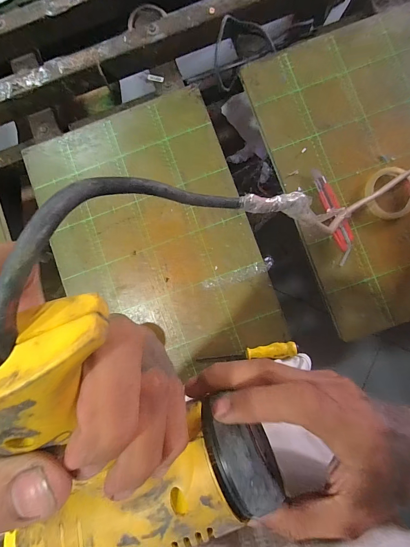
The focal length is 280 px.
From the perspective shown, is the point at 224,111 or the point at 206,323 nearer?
the point at 206,323

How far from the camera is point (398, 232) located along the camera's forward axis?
0.55m

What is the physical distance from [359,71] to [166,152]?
42.5 cm

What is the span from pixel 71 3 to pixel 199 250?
55.8 cm

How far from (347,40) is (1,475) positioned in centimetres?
82.5

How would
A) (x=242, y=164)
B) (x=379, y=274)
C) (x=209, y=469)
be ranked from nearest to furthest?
(x=209, y=469), (x=379, y=274), (x=242, y=164)

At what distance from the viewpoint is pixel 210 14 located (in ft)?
1.82

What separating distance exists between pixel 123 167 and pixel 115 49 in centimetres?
22.9

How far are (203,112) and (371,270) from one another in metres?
0.46

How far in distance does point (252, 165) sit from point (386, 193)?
71.5 cm

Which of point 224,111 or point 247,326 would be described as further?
point 224,111

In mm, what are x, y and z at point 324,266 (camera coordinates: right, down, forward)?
(234, -13, 557)

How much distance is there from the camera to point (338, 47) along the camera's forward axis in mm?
591

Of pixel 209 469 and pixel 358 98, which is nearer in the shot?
pixel 209 469

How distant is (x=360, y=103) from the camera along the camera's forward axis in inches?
22.67

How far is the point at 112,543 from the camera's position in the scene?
0.15m

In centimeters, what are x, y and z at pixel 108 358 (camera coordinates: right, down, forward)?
(-3.2, 2.8, 9.3)

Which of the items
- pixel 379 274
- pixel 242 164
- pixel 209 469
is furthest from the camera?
pixel 242 164

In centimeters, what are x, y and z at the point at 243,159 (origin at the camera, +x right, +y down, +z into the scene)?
(16.8, -49.4, 123.2)

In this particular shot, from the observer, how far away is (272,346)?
53.0cm

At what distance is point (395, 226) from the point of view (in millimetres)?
549

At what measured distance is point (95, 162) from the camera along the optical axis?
599 millimetres

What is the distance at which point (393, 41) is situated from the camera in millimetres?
570
